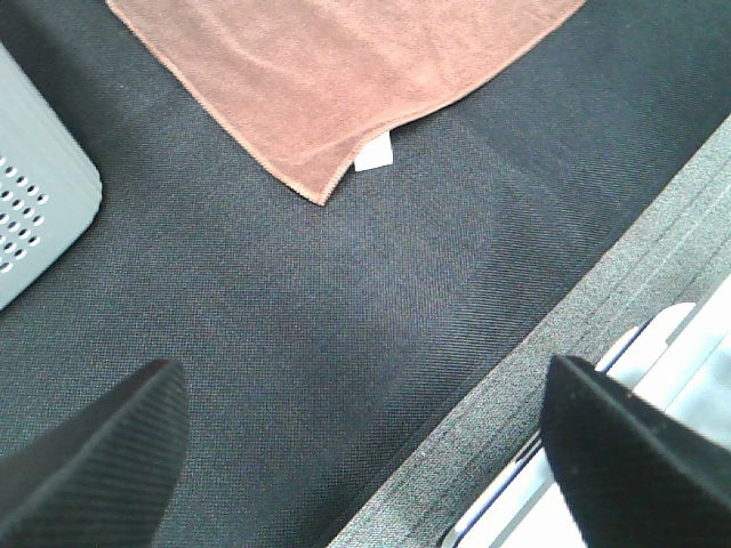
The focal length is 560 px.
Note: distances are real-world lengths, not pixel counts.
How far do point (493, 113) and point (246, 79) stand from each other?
18.3cm

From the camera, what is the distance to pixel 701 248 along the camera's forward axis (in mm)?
361

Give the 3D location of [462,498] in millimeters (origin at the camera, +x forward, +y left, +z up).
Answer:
(307, -53, -135)

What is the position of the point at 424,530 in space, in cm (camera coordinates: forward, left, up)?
(30.1, -3.2, -14.9)

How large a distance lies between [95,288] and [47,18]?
23.7 centimetres

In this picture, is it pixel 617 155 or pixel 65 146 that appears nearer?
pixel 65 146

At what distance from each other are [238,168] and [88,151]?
10.7 centimetres

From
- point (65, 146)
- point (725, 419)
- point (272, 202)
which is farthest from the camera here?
point (272, 202)

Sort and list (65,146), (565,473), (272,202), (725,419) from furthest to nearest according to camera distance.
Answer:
(272,202) > (65,146) > (725,419) > (565,473)

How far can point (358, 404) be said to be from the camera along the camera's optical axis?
1.071 feet

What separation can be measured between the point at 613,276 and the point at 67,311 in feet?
1.115

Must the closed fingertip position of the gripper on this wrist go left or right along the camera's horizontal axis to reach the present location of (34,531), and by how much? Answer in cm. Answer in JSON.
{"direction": "left", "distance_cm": 3.8}

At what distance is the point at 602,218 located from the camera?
37.0 centimetres

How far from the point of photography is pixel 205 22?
44.1 cm

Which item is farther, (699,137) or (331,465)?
(699,137)

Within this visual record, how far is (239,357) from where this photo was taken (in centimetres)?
33.8

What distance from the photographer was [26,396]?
332 millimetres

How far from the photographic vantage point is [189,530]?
30.3 centimetres

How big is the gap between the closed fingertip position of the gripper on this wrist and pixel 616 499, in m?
0.051

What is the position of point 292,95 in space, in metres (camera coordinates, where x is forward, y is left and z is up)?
(0.412, 0.052, 0.112)

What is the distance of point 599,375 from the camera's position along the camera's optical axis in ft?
0.354

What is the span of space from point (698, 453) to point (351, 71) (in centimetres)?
37.9

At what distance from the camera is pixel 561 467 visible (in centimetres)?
11.2

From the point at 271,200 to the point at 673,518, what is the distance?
328 millimetres

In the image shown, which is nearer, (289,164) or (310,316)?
(310,316)

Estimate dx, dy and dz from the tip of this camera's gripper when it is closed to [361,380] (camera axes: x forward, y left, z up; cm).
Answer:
(21.1, 0.1, -4.6)

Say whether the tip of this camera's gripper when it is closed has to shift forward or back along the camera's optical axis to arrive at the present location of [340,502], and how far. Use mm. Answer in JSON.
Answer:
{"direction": "forward", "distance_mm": 186}
